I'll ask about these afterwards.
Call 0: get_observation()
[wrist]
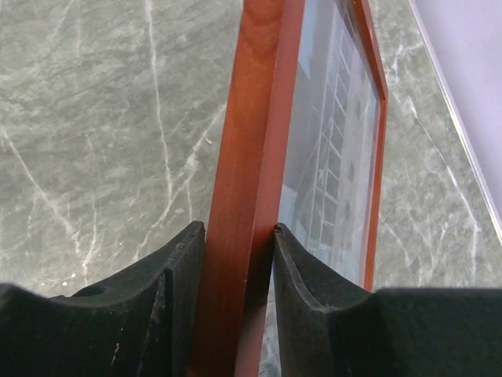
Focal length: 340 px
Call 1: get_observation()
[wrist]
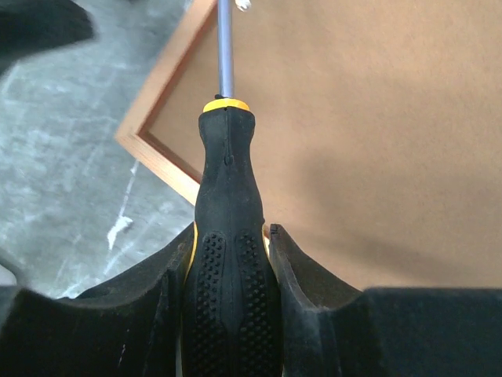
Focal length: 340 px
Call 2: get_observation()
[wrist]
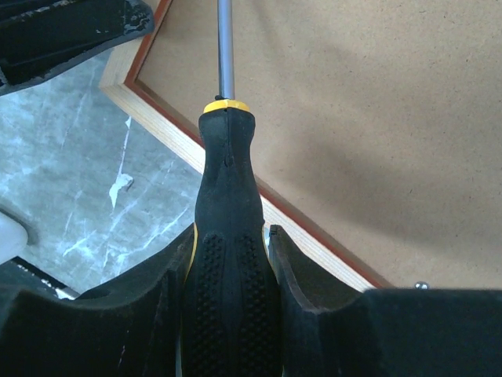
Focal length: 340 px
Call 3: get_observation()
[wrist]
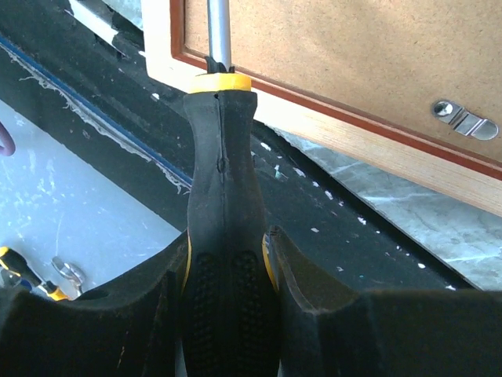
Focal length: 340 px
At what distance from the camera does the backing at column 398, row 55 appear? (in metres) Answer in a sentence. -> The backing at column 398, row 55 sits about 0.125m away.
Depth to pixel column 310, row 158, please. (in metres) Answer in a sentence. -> It's about 0.172m away.
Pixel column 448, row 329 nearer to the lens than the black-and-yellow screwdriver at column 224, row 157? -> Yes
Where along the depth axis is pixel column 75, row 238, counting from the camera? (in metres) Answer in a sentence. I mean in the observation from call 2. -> I'd say 0.278m.
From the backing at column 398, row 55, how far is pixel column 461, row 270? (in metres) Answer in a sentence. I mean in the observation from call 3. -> I get 0.117m.
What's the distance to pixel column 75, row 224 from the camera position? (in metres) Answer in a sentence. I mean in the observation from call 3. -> It's 0.340m away.
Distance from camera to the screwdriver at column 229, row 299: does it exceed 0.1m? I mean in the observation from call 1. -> No
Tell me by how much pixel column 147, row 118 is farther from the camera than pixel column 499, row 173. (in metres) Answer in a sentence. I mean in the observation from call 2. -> Pixel column 147, row 118 is 0.040m farther back.
